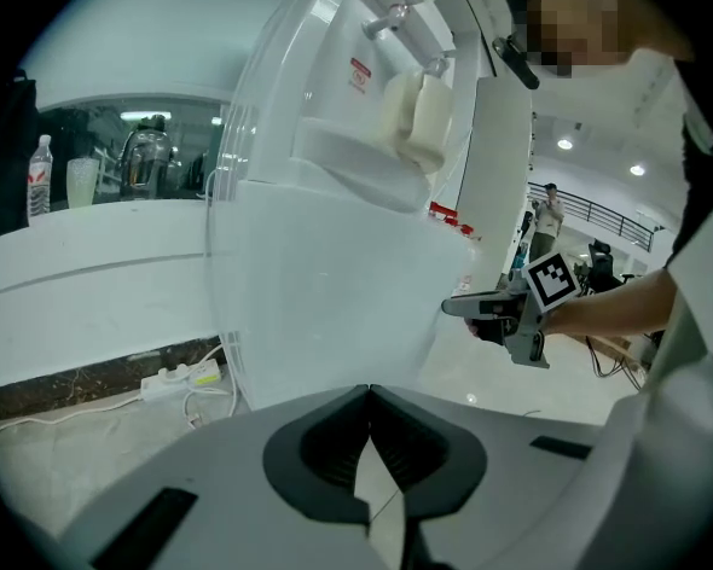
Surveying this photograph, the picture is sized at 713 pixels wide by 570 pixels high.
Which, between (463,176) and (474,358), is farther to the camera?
(463,176)

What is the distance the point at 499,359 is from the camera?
0.629 m

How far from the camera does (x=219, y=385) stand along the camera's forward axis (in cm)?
33.1

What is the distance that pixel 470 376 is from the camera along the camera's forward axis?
53.8 centimetres

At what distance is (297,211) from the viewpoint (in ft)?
0.479

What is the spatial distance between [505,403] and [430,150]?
0.729 metres

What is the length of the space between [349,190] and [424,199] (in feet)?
0.458

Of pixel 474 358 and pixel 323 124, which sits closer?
pixel 323 124

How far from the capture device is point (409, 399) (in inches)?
3.27

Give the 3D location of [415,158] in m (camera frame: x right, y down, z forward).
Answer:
(0.057, -0.127, 0.157)

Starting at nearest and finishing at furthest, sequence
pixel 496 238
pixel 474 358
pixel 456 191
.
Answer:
pixel 474 358 < pixel 496 238 < pixel 456 191

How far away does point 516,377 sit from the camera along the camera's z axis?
53.2cm

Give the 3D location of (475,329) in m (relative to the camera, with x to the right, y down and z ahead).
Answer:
(0.202, 0.074, 0.270)

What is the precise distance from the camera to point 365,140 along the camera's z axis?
0.135 meters

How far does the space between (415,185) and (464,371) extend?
0.647m

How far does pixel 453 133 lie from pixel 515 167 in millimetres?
543

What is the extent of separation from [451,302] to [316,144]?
10.55 inches

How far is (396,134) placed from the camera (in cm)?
13.9

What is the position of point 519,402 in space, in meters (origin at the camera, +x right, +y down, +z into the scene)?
(0.561, 0.408, 0.426)

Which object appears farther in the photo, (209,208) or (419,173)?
(209,208)

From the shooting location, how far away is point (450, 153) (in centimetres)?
112.5

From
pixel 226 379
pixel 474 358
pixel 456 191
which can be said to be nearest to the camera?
pixel 226 379

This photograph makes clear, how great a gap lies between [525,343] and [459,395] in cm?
38.5
